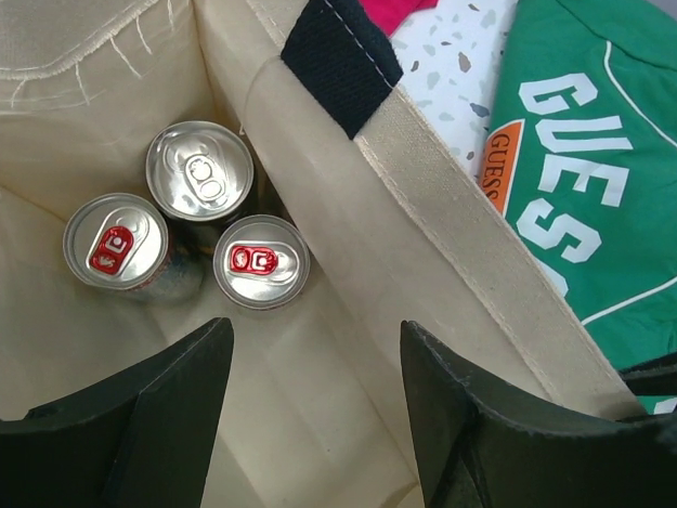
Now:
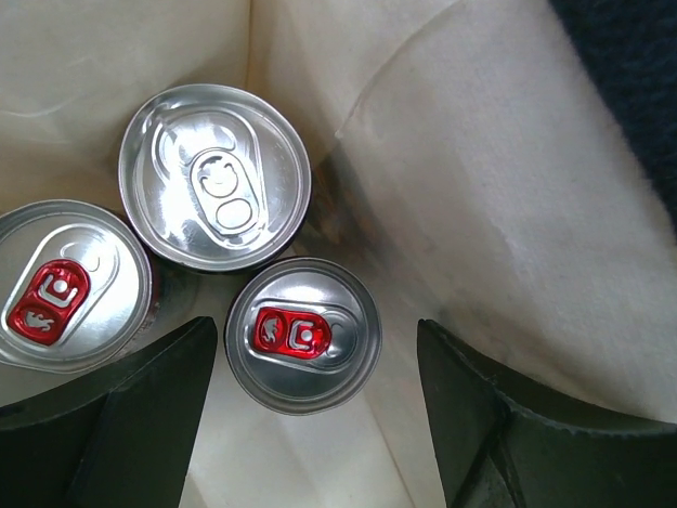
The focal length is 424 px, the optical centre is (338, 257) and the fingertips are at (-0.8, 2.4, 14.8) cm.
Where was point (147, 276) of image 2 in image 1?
[165, 232]
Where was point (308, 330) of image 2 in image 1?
[263, 258]
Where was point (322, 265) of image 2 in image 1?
[267, 220]
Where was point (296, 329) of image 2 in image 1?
[256, 258]
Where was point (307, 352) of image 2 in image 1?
[264, 271]
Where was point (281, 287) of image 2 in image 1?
[244, 234]
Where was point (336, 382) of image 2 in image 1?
[284, 290]
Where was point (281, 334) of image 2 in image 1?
[246, 261]
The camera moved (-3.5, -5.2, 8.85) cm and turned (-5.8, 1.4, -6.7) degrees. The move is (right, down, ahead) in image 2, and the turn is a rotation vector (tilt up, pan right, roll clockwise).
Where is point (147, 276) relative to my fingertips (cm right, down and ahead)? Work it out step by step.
In image 1: (165, 232)
Lens distortion: small
Without the rotation = (165, 232) rotated by (5.8, -1.4, 6.7) degrees = (157, 167)
Parallax in y = 167 - 276 = -109 px
Pixels from centre = 167 - 257 = -90 px
Depth = (focal length × move down - pixels from centre × move ahead) / parallax = (424 × (-5.2) - (-90) × 8.85) / (-109) = (-2204.8 - (-796.5)) / (-109) = -1408.3 / (-109) = 12.9 cm
Right of the camera = (x - centre x) × depth / focal length = (147 - 338) × 12.9 / 424 = -5.8 cm
Down from the camera = (y - centre y) × depth / focal length = (276 - 257) × 12.9 / 424 = 0.6 cm
From the fingertips = (right, down, depth) - fingertips = (-5.8, 0.6, 12.9) - (-0.8, 2.4, 14.8) = (-5.0, -1.8, -1.9) cm
Would the fingertips close on that exact spot? no
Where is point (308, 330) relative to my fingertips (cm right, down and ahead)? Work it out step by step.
In image 1: (263, 258)
Lens distortion: small
Without the rotation = (263, 258) rotated by (5.8, -1.4, 6.7) degrees = (255, 205)
Parallax in y = 205 - 330 = -125 px
Pixels from centre = 205 - 257 = -52 px
Depth = (focal length × move down - pixels from centre × move ahead) / parallax = (424 × (-5.2) - (-52) × 8.85) / (-125) = (-2204.8 - (-460.2)) / (-125) = -1744.6 / (-125) = 14.0 cm
Right of the camera = (x - centre x) × depth / focal length = (308 - 338) × 14.0 / 424 = -1.0 cm
Down from the camera = (y - centre y) × depth / focal length = (330 - 257) × 14.0 / 424 = 2.4 cm
From the fingertips = (right, down, depth) - fingertips = (-1.0, 2.4, 14.0) - (-0.8, 2.4, 14.8) = (-0.2, 0.0, -0.8) cm
Would the fingertips close on that exact spot? yes
